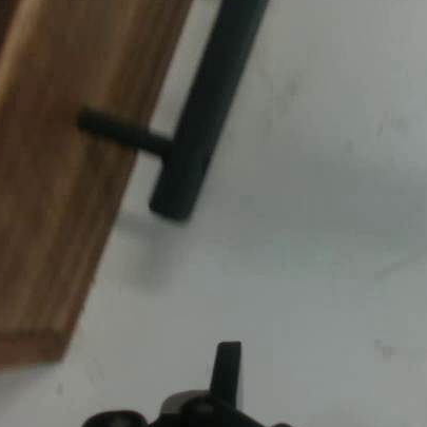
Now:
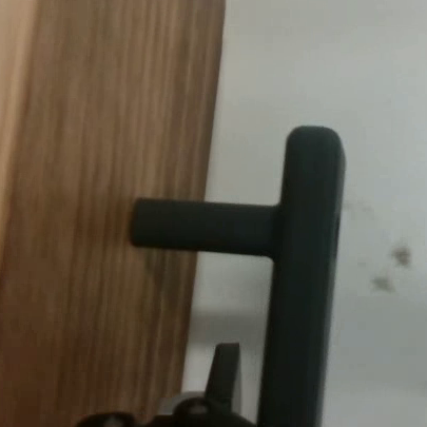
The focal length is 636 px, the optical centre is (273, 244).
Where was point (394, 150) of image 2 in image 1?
out of view
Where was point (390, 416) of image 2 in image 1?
[371, 87]
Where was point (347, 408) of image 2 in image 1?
[344, 78]
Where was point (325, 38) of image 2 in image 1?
out of view
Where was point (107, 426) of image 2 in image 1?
on the gripper
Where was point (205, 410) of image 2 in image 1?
on the gripper
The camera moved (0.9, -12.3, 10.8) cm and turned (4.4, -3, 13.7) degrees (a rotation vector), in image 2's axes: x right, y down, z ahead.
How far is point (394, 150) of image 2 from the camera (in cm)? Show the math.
Match in image 1: out of view, so can't triangulate
Depth by eye ≈ 22.7 cm
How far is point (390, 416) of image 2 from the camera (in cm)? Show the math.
Match in image 1: (371, 87)
Lens distortion: small
With the camera's turn undone = (371, 87) rotated by (-4.4, 3, -13.7) degrees = (369, 114)
Disparity in y = 114 - 416 = -302 px
Pixels from centre = 114 - 244 = -130 px
Depth = (focal length * move down - pixels from centre * move ahead) / disparity = (636 * (-12.3) - (-130) * 10.8) / (-302) = (-7822.8 - (-1404)) / (-302) = -6418.8 / (-302) = 21.3 cm
